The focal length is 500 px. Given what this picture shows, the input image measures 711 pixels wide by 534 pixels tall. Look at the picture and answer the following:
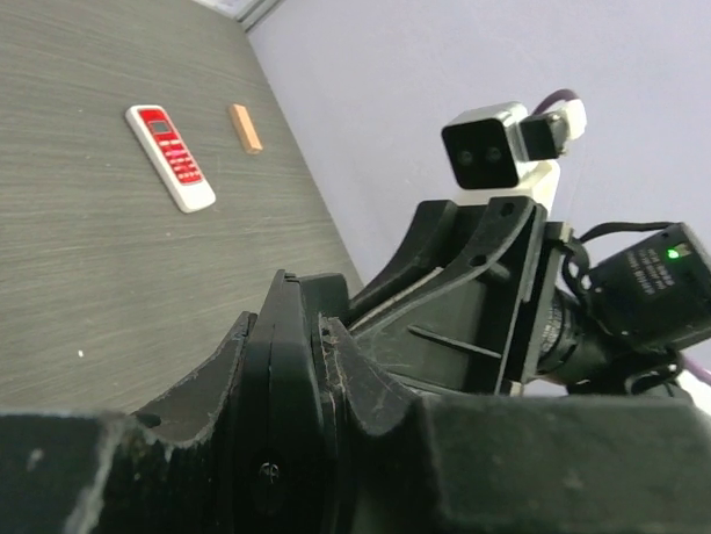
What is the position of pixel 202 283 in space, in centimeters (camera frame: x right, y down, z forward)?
(-16.5, 1.8, 52.4)

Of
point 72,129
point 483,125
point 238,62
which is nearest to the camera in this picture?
point 483,125

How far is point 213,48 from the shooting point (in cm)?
77.0

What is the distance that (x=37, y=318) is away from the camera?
0.36m

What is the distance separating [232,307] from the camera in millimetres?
548

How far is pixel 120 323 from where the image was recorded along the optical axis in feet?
1.37

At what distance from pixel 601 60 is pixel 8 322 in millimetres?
746

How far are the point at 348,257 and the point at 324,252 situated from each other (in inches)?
2.96

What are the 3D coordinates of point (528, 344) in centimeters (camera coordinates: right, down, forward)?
(7.8, 3.5, 23.9)

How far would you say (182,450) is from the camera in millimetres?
41

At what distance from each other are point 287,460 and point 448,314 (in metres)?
0.16

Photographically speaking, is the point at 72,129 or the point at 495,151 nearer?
the point at 495,151

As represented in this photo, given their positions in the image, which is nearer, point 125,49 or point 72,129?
point 72,129

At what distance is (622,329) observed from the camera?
0.29 m

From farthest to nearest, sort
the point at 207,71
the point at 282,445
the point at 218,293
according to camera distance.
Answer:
the point at 207,71
the point at 218,293
the point at 282,445

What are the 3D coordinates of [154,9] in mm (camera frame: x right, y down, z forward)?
(-283, -363, 677)

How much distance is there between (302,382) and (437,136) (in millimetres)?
758

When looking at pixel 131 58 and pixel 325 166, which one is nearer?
pixel 131 58

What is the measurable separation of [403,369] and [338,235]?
0.64 meters

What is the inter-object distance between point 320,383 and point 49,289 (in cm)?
37.0

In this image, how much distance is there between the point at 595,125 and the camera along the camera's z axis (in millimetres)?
705

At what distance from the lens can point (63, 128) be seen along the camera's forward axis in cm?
45.5

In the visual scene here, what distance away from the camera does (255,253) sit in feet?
2.06
